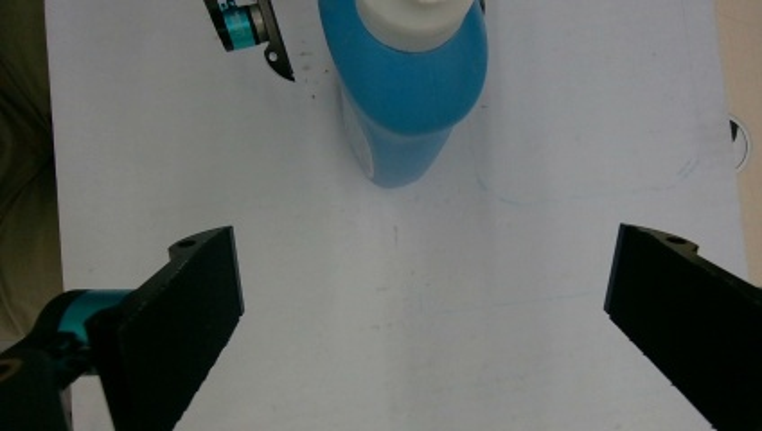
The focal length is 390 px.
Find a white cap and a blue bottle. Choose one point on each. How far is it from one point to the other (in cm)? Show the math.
White cap: pixel (410, 24), depth ≈ 10.5 cm
Blue bottle: pixel (410, 69), depth ≈ 12.1 cm
Difference in the image plane ≈ 0.6 cm
Depth difference = 12.1 - 10.5 = 1.6 cm
Distance = √(difference in the image plane² + depth difference²) = √(0.6² + 1.6²) = 1.7 cm
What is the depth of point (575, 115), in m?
0.294
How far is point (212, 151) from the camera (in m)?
0.283
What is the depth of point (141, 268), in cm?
27.6
